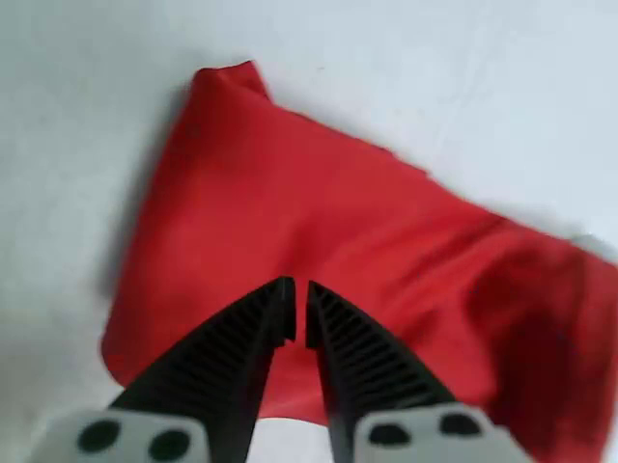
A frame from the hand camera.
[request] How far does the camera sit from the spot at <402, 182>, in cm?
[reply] 20.8cm
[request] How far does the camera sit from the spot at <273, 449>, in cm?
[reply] 22.0cm
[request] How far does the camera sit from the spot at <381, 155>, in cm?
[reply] 20.5cm
